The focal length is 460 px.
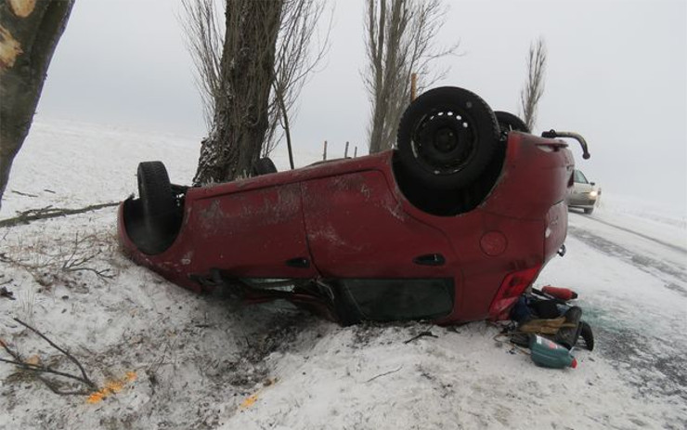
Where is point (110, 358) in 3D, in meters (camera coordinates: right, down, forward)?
(-1.33, 0.81, 2.63)

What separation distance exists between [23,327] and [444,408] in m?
2.31

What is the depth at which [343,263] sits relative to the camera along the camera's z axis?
2.87 metres

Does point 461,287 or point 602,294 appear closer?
point 461,287

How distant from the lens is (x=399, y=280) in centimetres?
280

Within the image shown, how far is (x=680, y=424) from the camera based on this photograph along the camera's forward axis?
2.12 metres

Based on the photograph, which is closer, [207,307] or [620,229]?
[207,307]

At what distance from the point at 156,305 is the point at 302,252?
115cm

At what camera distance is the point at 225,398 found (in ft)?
8.09

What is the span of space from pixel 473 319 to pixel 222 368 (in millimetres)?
1573

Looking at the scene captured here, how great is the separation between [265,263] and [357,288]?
0.66m

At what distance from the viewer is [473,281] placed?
2.67m

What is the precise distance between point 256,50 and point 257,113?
0.85m

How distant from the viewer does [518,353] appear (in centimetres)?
268

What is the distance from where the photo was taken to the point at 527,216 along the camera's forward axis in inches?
99.3

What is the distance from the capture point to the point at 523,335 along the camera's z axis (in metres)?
2.84

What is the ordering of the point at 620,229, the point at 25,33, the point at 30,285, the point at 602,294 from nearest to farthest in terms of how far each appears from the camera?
the point at 25,33, the point at 30,285, the point at 602,294, the point at 620,229

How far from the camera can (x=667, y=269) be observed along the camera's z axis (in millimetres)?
6742

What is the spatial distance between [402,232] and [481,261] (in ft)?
1.53

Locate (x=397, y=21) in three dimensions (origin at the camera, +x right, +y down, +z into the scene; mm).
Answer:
(1759, -6255, 14977)

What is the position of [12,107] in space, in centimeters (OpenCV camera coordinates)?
(-143, -46, 199)

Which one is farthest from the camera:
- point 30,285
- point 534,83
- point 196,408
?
point 534,83

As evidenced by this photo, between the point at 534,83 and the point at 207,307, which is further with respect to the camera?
the point at 534,83
